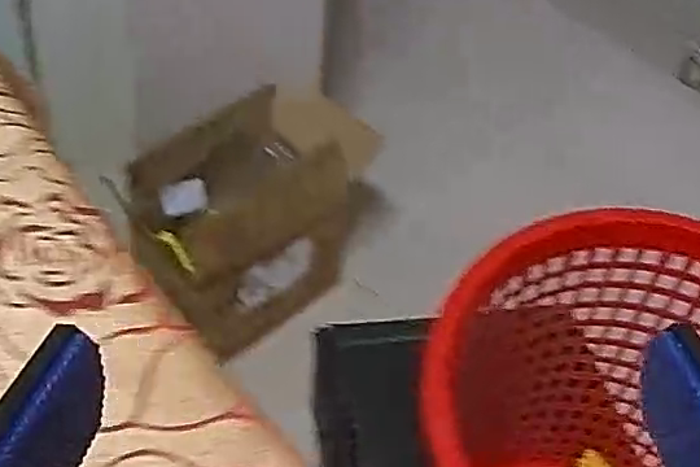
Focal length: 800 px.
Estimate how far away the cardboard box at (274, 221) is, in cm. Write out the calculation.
True span ≈ 29.2 cm
Endpoints: (205, 119), (322, 291)
Span in the image = √((322 − 205)² + (291 − 119)²) = 208 px
Distance from the camera = focal length × true span / span in the image = 800 × 29.2 / 208 = 112.3 cm
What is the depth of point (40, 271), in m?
0.282
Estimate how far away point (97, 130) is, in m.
1.020
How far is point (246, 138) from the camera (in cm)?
104.9
